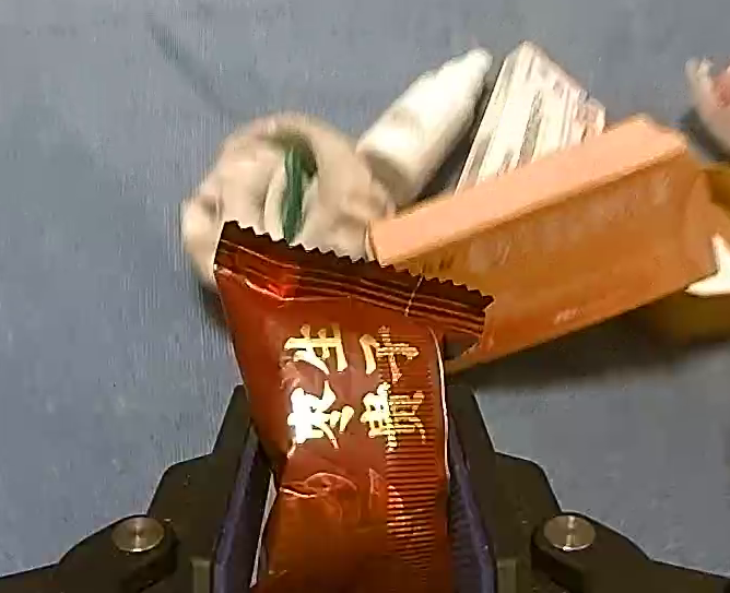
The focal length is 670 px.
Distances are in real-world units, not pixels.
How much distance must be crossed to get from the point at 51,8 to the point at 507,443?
0.32m

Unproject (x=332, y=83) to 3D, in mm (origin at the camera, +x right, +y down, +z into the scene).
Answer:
(-15, -98, 299)

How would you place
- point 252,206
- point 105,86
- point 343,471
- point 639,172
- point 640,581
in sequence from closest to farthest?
1. point 640,581
2. point 343,471
3. point 639,172
4. point 252,206
5. point 105,86

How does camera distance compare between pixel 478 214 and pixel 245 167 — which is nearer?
pixel 478 214

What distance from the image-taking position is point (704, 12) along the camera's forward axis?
1.235 feet

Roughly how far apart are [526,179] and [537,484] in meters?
0.12

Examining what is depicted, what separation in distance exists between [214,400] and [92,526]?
0.187 ft

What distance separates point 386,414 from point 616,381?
0.15m

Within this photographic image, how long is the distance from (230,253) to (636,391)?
0.546 feet

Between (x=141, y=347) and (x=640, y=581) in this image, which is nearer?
(x=640, y=581)

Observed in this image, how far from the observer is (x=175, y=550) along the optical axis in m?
0.08

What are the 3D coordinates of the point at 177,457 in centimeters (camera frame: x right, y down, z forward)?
(-5.7, 5.0, 19.8)

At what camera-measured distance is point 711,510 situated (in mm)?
199

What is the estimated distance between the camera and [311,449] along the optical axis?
0.324ft

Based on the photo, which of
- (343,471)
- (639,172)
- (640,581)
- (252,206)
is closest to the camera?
(640,581)

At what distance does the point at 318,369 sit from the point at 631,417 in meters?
0.15

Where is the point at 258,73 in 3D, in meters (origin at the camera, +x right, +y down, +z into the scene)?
(-0.050, -0.104, 0.299)

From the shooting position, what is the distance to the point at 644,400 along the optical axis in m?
0.22

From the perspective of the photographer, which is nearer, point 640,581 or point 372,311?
point 640,581

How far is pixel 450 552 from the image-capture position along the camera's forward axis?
0.321 feet

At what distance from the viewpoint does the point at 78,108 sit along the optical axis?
27.8cm

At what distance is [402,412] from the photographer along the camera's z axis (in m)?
0.10

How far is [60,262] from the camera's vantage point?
0.23m
